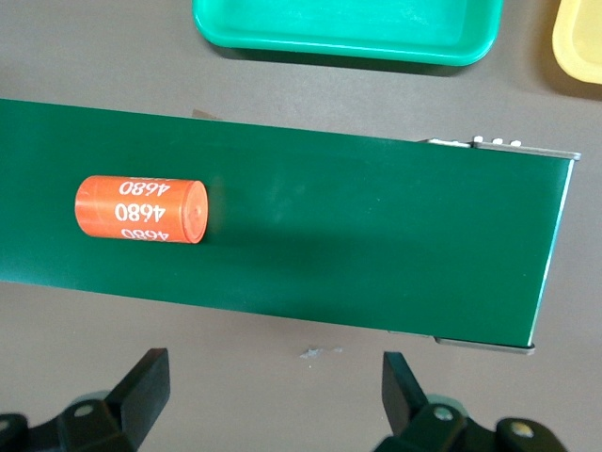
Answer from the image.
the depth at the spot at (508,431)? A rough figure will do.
~10 centimetres
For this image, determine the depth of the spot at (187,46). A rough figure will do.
~33 centimetres
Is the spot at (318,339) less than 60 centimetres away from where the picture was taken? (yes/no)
yes
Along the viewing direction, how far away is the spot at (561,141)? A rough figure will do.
~33 centimetres
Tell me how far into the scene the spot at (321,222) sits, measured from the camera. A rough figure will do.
~28 centimetres
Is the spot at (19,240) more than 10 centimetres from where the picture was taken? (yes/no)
yes
